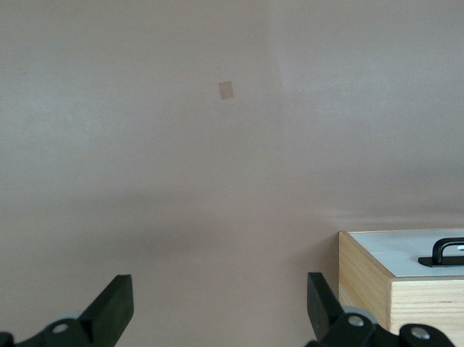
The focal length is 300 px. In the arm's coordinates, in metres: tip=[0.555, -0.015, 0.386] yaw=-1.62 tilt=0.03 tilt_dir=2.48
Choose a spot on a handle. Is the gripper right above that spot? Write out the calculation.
Handle: at (438, 259)
Spot straight below the gripper: (238, 177)
Gap right in the picture ≈ 0.273 m
Gap up in the picture ≈ -0.093 m
Picture right, in the arm's axes = (cos(yaw), sin(yaw)) = (cos(-1.62), sin(-1.62)) = (-0.049, -0.999)
Picture up, in the arm's axes = (-sin(yaw), cos(yaw)) = (0.999, -0.049)
Move = gap right * picture right + gap up * picture up = 0.273 * (-0.049, -0.999) + (-0.093) * (0.999, -0.049) = (-0.106, -0.268) m
New position = tip + move = (0.555, -0.015) + (-0.106, -0.268) = (0.449, -0.283) m
Length of the move = sqrt((-0.106)^2 + (-0.268)^2) = 0.288 m
Lined up (within 0.02 m)? 0.288 >= 0.02, so no
